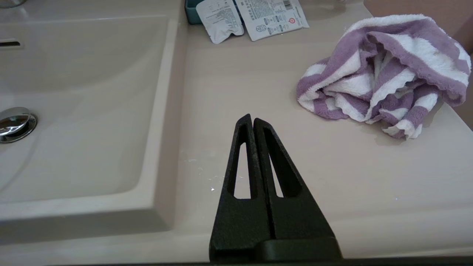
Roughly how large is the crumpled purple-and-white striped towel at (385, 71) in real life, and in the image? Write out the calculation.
Actual size ≈ 13.3 cm
Endpoints: (372, 123), (401, 15)
Size in the image = √((401 − 372)² + (123 − 15)²) = 112 px
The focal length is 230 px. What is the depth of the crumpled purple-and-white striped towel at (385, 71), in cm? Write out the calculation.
Distance = focal length × actual size / size in the image = 230 × 13.3 / 112 = 27.3 cm
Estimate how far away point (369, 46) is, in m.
0.287
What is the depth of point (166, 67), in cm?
29.0
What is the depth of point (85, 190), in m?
0.285
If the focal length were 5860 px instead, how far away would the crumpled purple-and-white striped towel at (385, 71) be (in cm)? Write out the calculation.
Distance = focal length × actual size / size in the image = 5860 × 13.3 / 112 = 695.9 cm
